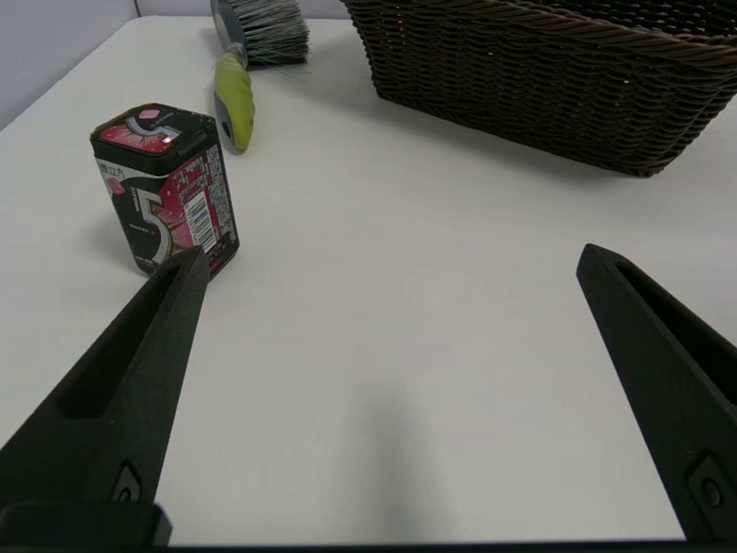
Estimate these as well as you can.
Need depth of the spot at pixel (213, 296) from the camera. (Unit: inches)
9.9 inches
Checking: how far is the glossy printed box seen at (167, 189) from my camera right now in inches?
8.1 inches
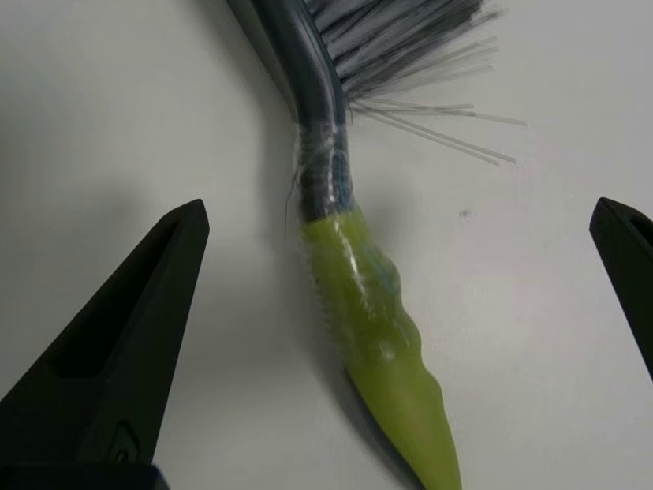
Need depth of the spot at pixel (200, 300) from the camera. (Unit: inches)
7.3 inches
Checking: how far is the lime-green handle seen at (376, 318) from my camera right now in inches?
6.3 inches
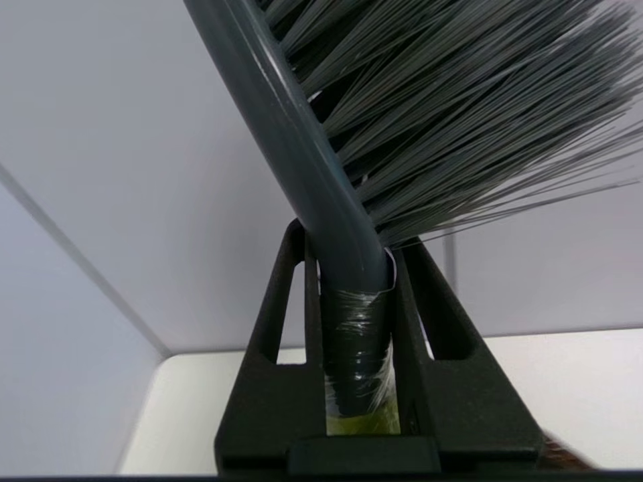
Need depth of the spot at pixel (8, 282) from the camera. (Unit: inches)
17.2 inches
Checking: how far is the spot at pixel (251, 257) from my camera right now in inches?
19.5 inches
